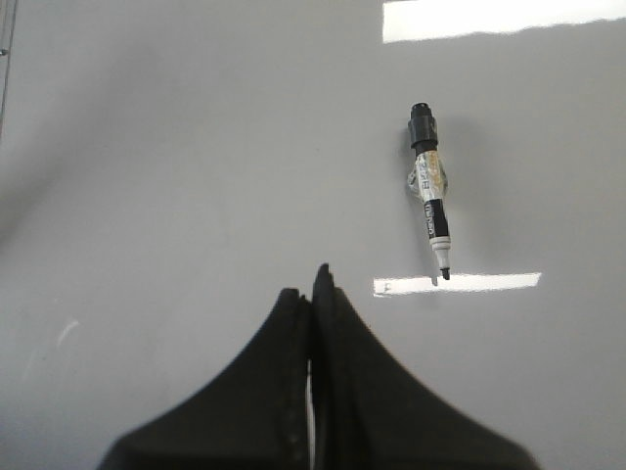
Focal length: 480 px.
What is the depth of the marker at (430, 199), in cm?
36.3
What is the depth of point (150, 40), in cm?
43.2
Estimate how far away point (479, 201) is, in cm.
37.6
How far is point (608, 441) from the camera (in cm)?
32.8
